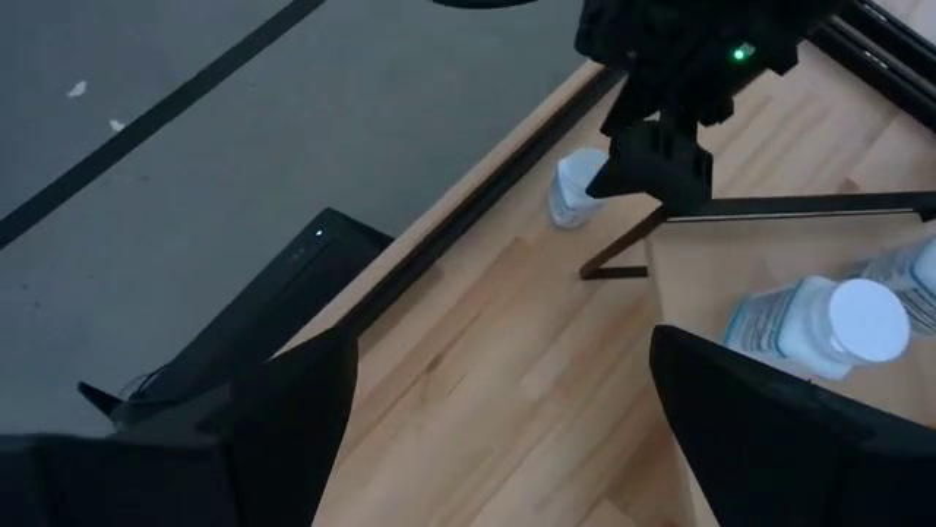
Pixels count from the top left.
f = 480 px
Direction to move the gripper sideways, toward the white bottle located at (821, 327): right.
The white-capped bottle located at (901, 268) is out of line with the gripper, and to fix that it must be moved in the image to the left.
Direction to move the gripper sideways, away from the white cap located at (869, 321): left.
